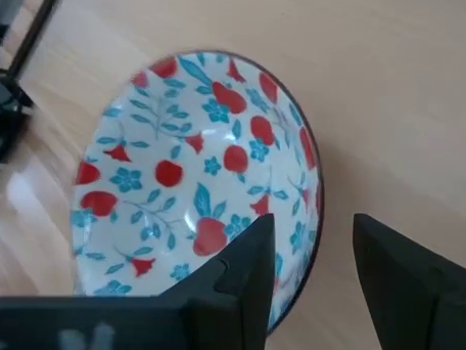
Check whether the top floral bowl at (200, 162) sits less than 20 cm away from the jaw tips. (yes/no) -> yes
